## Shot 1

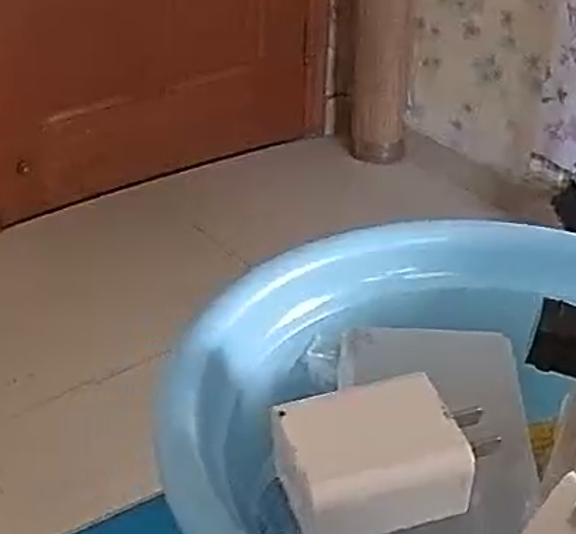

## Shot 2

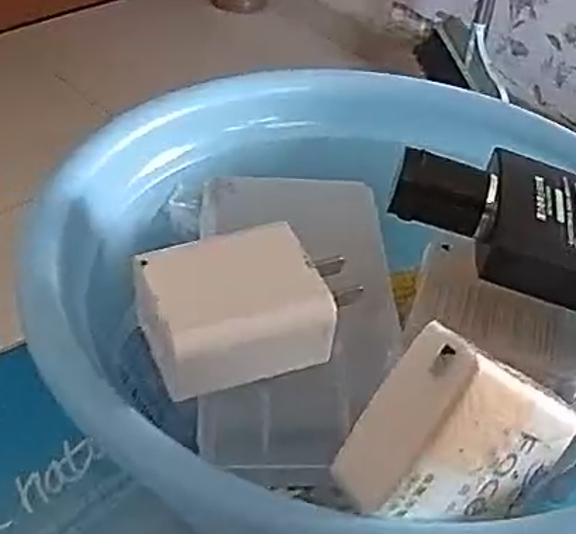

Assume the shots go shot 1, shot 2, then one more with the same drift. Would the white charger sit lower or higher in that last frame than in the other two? higher
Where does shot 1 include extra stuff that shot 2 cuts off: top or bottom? top
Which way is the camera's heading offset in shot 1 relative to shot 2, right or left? left
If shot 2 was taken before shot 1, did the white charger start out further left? yes
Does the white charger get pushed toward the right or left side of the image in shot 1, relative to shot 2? right
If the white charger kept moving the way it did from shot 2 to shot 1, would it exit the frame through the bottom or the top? the bottom
